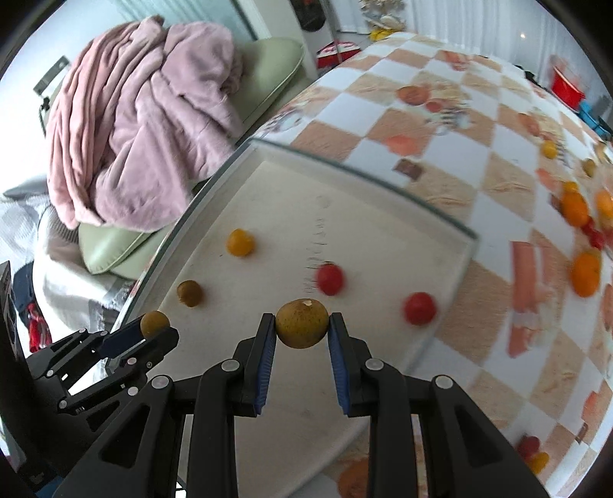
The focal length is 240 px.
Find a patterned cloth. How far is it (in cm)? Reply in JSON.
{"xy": [463, 132], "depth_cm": 18.0}
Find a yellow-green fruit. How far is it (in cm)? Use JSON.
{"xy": [301, 322], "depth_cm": 10.6}
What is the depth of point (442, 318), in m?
0.140
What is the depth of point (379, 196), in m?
0.160
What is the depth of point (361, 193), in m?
0.173
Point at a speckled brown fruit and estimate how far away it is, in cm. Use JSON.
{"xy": [190, 293], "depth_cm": 18.3}
